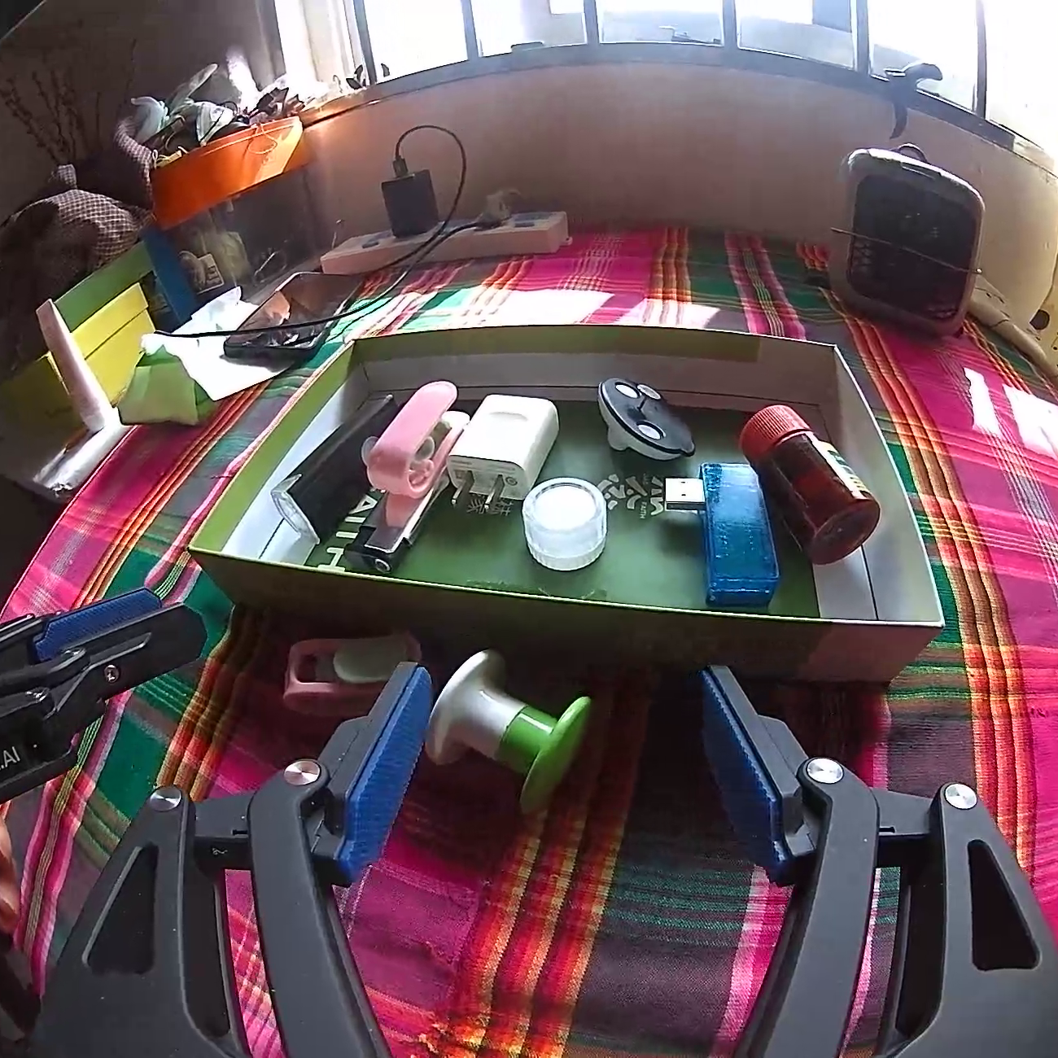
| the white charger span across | 1.3 inches |
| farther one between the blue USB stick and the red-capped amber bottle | The blue USB stick |
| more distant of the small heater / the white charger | The small heater |
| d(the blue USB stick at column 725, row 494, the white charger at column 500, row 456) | 3.2 inches |
